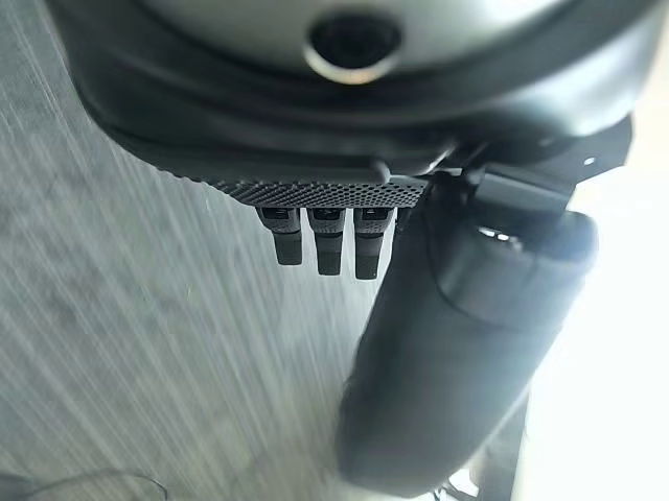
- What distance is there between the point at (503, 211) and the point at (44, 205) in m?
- 0.633 metres
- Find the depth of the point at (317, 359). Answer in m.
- 1.023 metres
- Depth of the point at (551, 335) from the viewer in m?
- 0.067 metres
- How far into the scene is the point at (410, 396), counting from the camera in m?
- 0.077 metres
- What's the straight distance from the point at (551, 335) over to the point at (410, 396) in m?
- 0.034 metres
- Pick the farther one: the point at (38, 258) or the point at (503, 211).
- the point at (38, 258)
